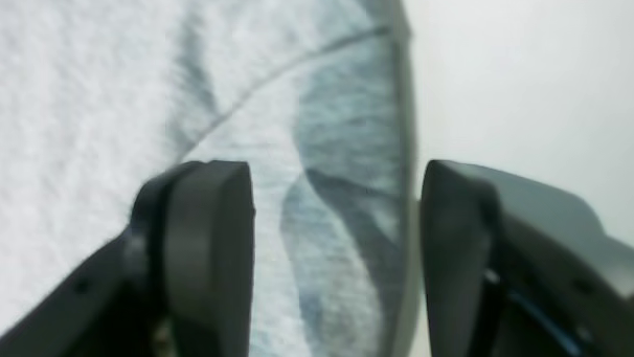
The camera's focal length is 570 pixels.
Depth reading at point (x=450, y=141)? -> I'd estimate 0.114 m.
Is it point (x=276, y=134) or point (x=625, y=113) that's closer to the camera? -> It's point (x=625, y=113).
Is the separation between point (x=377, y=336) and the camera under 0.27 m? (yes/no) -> Yes.
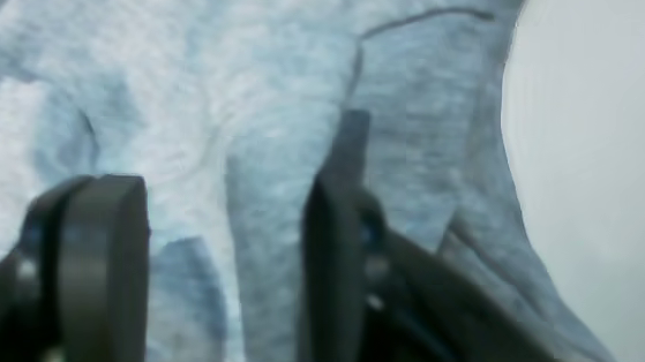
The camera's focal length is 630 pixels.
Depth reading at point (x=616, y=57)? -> I'd estimate 0.202 m.
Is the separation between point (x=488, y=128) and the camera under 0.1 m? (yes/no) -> No.
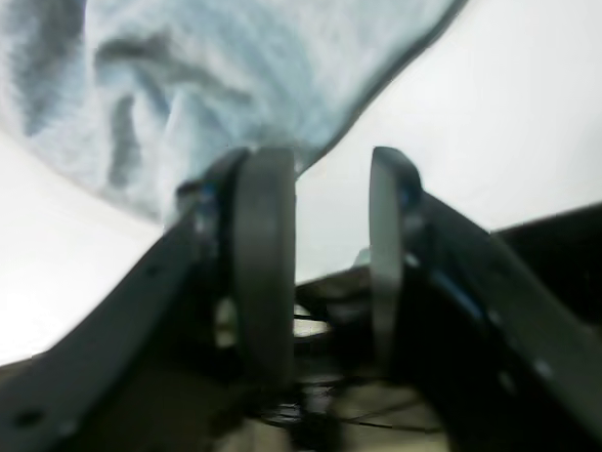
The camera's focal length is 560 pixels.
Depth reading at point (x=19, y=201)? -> I'd estimate 0.213 m.
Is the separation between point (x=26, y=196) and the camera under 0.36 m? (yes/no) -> Yes.
